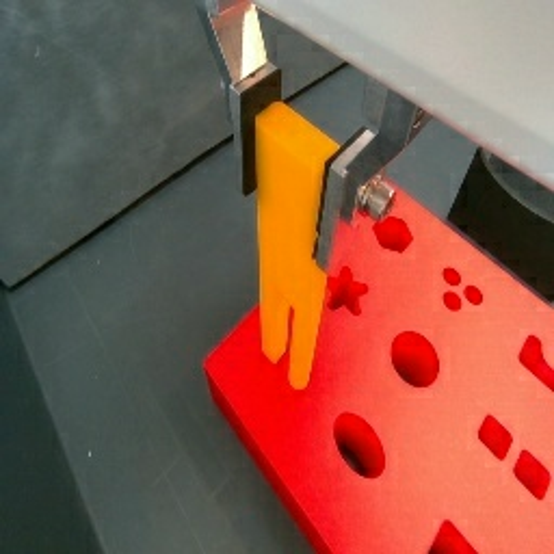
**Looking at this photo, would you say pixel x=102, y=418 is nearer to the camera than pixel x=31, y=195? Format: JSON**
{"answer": true}

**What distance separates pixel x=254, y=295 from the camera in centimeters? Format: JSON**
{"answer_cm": 33.4}

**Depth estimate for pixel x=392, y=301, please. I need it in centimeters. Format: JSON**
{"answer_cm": 27.3}

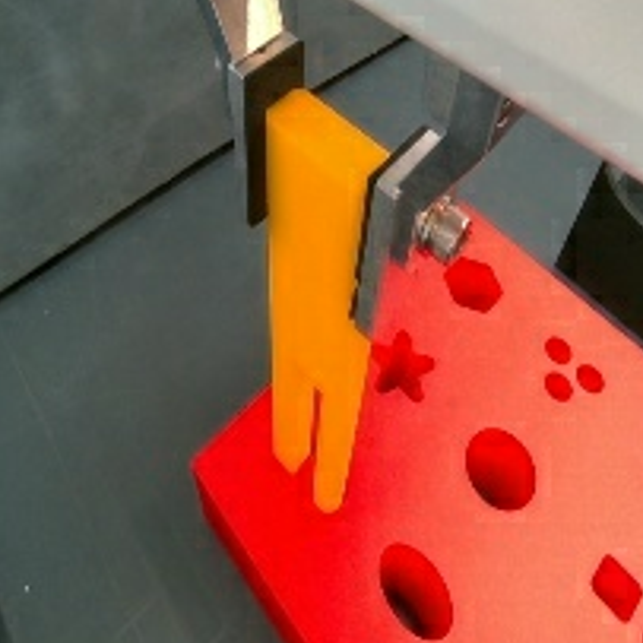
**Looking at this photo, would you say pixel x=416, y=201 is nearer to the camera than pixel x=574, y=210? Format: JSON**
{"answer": true}

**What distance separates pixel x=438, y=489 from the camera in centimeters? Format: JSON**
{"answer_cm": 24.7}

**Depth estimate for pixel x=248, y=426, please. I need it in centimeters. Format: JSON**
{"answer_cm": 25.9}

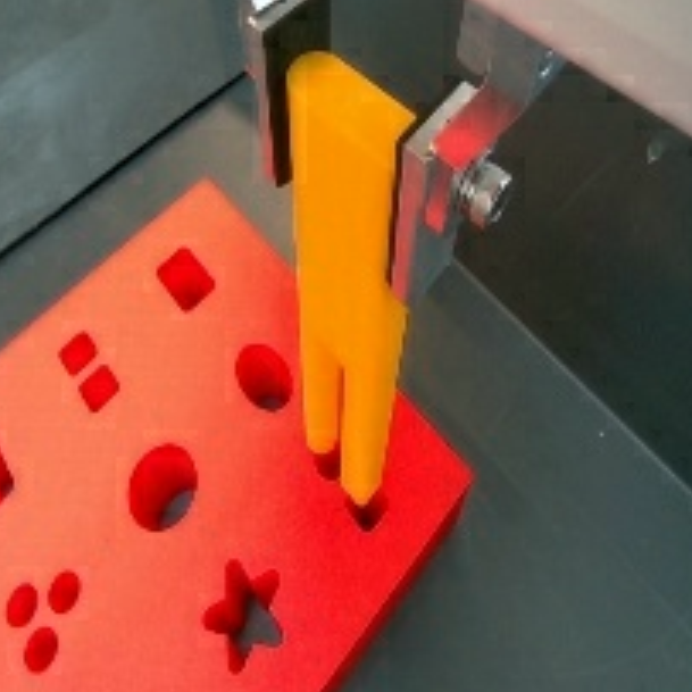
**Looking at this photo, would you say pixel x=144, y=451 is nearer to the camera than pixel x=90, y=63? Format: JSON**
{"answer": true}

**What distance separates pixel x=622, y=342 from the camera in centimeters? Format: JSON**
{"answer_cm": 31.6}

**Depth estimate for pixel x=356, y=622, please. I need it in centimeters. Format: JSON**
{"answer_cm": 24.3}

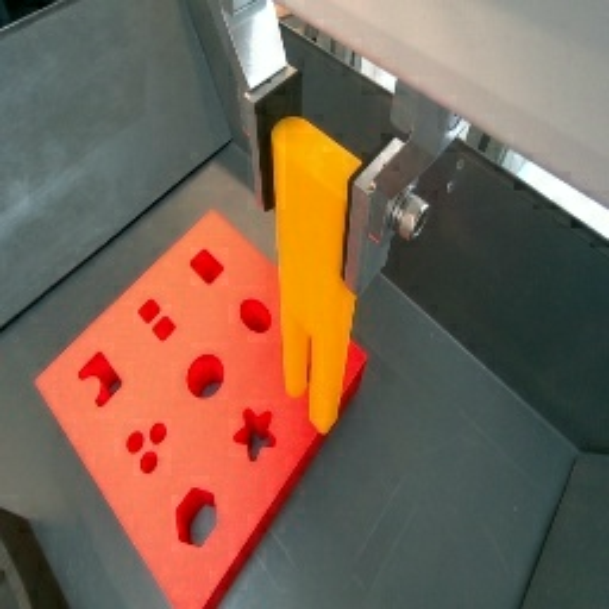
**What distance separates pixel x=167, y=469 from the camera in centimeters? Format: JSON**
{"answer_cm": 31.4}

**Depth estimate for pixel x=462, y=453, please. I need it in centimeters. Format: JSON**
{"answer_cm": 37.2}

